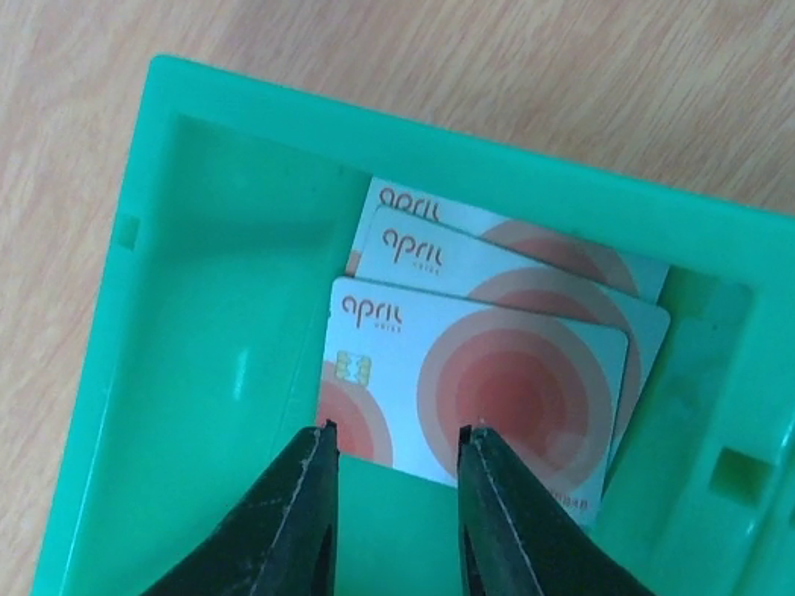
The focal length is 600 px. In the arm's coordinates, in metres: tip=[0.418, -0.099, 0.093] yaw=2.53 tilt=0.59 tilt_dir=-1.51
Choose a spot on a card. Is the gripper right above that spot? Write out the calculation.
Card: at (419, 364)
Going straight down, the gripper lands at: (502, 369)
Gap right in the image: about -0.024 m
Gap up in the image: about 0.000 m
Image right, in the arm's axes = (cos(yaw), sin(yaw)) = (cos(2.53), sin(2.53)) = (-0.819, 0.574)
Image up, in the arm's axes = (-sin(yaw), cos(yaw)) = (-0.574, -0.819)
Move = gap right * image right + gap up * image up = -0.024 * (-0.819, 0.574) + 0.000 * (-0.574, -0.819) = (0.020, -0.014) m
Goal = tip + move = (0.418, -0.099) + (0.020, -0.014) = (0.438, -0.113) m
Distance to move = sqrt(0.020^2 + (-0.014)^2) = 0.024 m
Lined up (within 0.02 m)? 0.024 >= 0.02, so no
